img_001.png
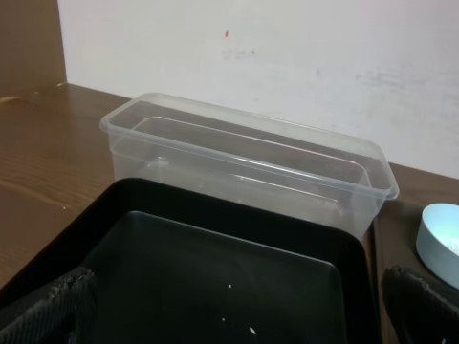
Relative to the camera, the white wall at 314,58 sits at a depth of 547 mm.
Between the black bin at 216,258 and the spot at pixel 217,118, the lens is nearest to the black bin at 216,258.
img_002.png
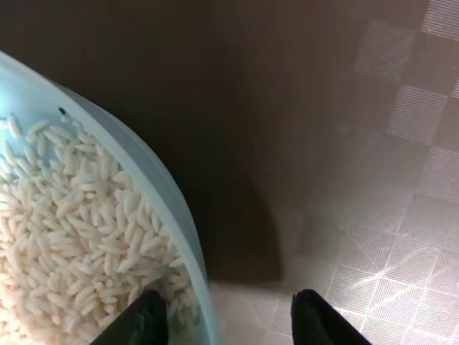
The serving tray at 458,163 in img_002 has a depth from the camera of 98 mm.
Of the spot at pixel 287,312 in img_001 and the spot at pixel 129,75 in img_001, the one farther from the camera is the spot at pixel 129,75 in img_001.
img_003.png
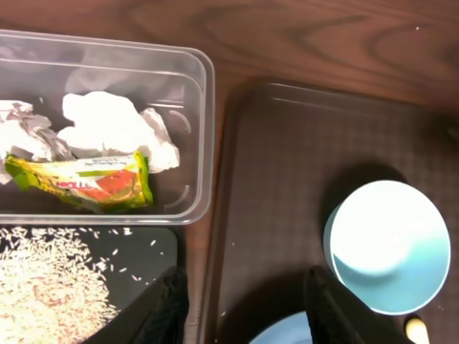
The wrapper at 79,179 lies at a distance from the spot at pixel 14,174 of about 54 mm.
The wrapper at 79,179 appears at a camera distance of 266 mm.
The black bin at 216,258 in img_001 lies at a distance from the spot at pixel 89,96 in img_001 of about 532 mm.
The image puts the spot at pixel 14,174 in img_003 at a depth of 268 mm.
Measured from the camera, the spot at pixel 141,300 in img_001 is 272 mm away.
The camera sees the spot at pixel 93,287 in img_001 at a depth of 96 mm.
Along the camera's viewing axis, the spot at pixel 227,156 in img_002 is 103 mm out.
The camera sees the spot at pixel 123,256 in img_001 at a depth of 312 mm.
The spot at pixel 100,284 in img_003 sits 290 mm from the camera.
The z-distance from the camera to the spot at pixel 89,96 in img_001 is 687 mm.
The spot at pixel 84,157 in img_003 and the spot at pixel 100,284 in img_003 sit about 117 mm from each other.
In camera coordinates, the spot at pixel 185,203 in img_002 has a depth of 104 mm.
